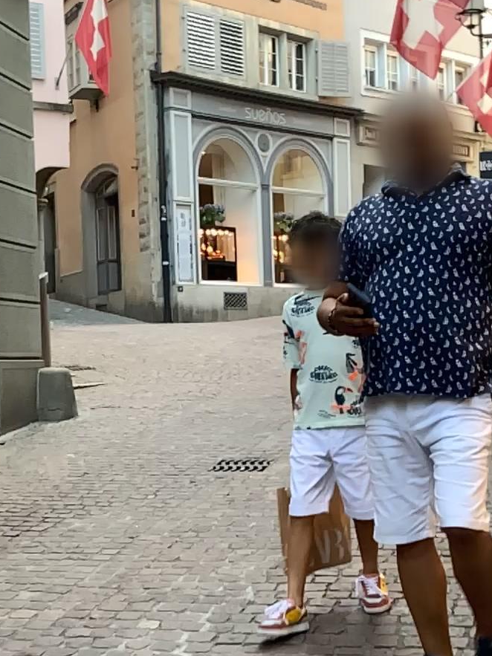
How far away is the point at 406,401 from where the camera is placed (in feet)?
10.7

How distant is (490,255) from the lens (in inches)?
128

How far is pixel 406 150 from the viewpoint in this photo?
340 cm

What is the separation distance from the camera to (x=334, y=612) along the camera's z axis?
13.7 feet

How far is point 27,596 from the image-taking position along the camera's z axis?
15.4ft

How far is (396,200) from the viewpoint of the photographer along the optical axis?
3408mm

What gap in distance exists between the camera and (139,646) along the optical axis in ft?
13.1

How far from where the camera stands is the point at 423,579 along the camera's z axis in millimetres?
3360
